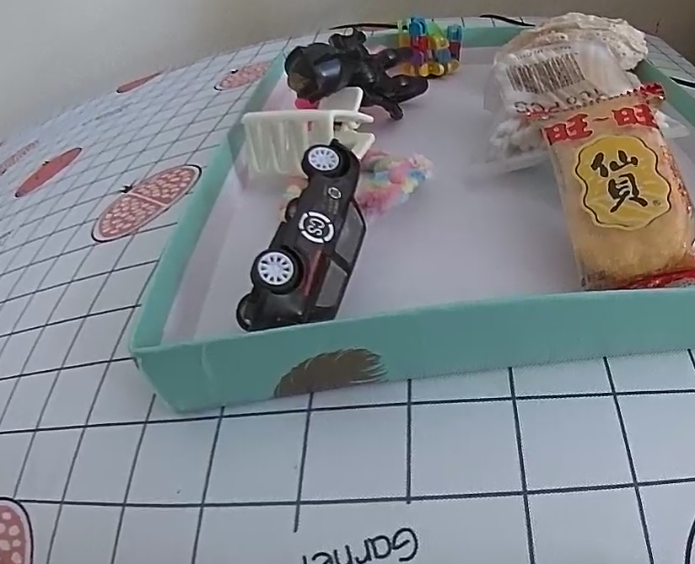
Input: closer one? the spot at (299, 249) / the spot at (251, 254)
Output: the spot at (299, 249)
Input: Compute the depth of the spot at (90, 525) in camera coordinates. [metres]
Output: roughly 0.136 m
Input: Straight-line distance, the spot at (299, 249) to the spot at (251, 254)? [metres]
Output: roughly 0.068 m
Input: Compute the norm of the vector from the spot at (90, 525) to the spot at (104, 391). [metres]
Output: roughly 0.054 m
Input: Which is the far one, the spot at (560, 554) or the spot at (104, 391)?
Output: the spot at (104, 391)
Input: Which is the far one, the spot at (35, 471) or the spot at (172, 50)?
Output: the spot at (172, 50)
